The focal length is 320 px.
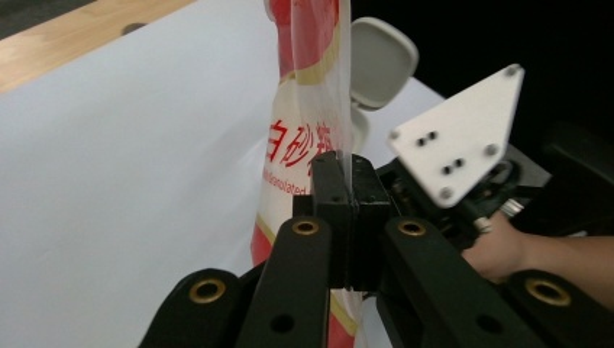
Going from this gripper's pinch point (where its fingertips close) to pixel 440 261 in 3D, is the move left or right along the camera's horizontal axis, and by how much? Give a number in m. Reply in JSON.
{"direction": "right", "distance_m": 0.017}

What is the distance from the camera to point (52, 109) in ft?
1.077

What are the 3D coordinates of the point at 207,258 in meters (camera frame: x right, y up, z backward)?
(-0.096, -0.082, -0.304)

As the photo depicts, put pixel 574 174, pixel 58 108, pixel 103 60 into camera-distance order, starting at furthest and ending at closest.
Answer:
pixel 574 174 > pixel 103 60 > pixel 58 108

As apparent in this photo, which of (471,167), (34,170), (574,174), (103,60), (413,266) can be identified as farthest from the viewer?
(574,174)

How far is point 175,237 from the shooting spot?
30.4 centimetres

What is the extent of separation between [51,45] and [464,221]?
1.621 ft

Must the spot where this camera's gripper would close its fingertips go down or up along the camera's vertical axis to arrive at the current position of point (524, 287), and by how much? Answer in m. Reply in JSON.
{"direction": "down", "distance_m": 0.019}

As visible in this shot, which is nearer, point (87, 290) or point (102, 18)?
point (87, 290)

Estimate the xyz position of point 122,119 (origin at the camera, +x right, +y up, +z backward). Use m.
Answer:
(-0.205, 0.060, -0.346)

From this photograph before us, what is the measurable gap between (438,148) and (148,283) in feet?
0.862

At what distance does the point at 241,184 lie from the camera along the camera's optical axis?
352 mm

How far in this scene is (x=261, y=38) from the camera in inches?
18.84

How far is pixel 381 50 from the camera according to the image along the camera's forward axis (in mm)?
279

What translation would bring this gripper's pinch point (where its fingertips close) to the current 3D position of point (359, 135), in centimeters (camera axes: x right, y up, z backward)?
(4.4, 4.2, -21.2)

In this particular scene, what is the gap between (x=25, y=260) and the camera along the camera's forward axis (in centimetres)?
25.9

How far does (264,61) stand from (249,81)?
50 mm

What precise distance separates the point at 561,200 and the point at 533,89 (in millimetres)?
757

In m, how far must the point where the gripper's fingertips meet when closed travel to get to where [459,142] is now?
0.088

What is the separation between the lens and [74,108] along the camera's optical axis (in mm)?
336

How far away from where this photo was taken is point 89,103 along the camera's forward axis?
344mm

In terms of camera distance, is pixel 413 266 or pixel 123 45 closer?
pixel 413 266

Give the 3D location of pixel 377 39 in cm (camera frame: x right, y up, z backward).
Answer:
(6.1, 11.7, -27.4)

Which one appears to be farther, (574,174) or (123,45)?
(574,174)

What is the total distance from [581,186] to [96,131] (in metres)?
0.629

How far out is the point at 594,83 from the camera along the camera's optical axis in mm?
939

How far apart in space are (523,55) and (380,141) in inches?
34.90
